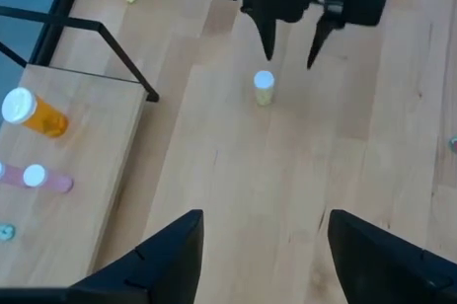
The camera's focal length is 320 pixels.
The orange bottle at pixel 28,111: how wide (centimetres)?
roughly 3.8 centimetres
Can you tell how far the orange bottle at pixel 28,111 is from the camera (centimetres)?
roughly 38.1 centimetres
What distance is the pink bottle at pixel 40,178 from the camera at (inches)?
roughly 14.6 inches
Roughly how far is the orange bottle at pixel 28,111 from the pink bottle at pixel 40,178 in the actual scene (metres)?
roughly 0.084 metres
